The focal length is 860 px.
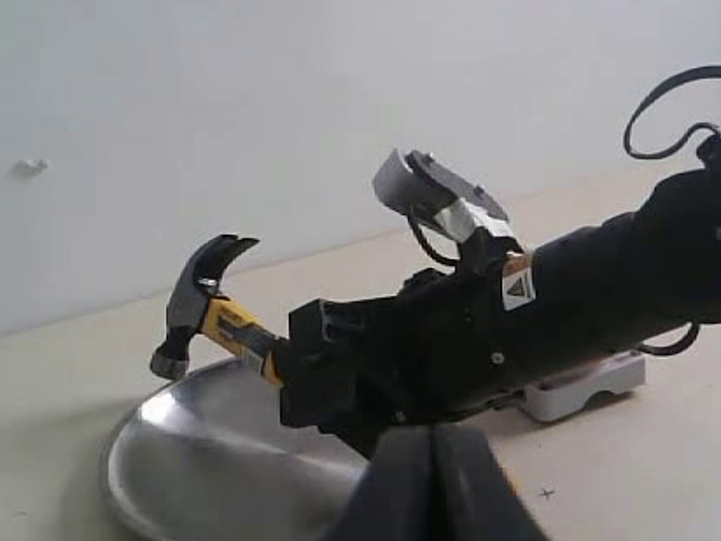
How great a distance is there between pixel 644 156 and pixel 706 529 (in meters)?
0.571

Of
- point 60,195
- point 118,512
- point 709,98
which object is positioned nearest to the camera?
point 118,512

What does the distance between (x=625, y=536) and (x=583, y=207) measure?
498 mm

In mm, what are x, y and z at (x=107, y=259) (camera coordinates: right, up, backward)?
(-203, 9, -716)

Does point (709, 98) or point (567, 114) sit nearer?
point (567, 114)

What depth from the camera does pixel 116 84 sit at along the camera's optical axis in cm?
66.7

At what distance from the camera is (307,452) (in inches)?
19.98

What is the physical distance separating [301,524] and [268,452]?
71mm

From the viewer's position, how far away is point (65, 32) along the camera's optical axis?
63.6 centimetres

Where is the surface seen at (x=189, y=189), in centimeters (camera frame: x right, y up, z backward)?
(-14.0, 6.7, -72.7)

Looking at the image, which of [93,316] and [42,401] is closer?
[42,401]

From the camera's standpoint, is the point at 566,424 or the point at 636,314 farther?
the point at 566,424

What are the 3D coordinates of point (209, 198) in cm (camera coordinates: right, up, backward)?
(-12.7, 6.1, -73.8)

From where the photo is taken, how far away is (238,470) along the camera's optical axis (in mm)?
497

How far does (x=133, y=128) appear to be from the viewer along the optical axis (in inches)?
27.01

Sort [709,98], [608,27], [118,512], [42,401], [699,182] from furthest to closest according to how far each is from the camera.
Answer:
[709,98] > [608,27] > [42,401] > [118,512] > [699,182]

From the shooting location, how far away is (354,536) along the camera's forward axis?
8.7cm

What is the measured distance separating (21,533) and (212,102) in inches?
14.39

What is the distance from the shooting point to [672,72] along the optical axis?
3.109 feet

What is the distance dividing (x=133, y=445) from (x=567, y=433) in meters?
0.253

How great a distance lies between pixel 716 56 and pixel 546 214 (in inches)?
12.31

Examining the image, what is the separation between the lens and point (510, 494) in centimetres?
9.5

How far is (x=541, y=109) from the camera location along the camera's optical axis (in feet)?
2.874
